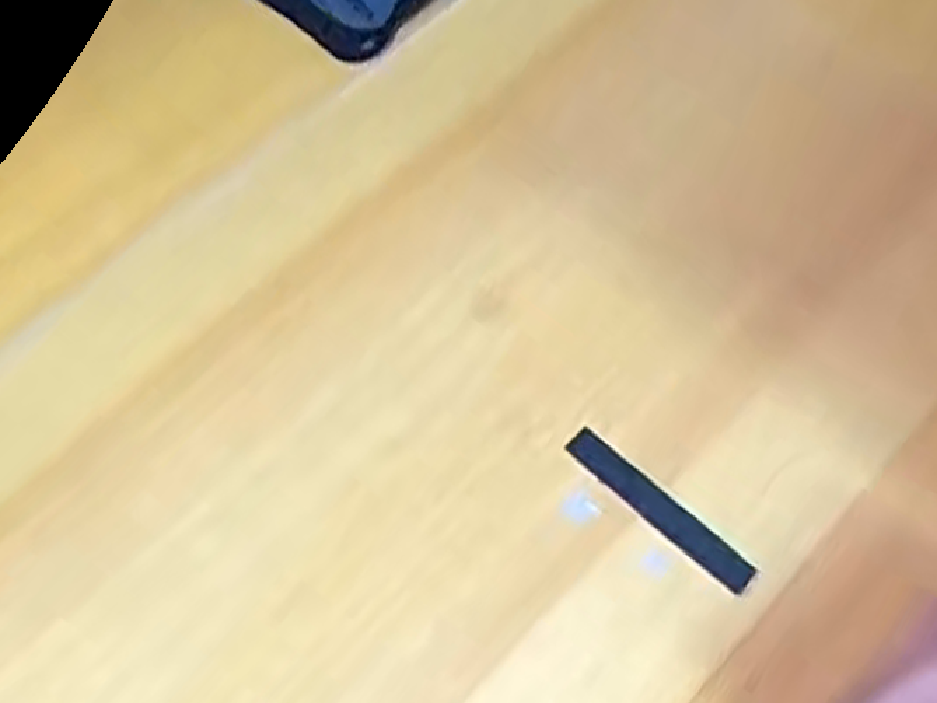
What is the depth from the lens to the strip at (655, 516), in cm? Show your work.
Opposite edges: (572, 437), (750, 585)
Physical span parallel to the image plane ≈ 7.1 cm
Apparent span = √((750 - 572)² + (585 - 437)²) = 231 px
Focal length ≈ 1090 px
Depth = focal length · physical span / apparent span = 1090 · 7.1 / 231 = 33.5 cm
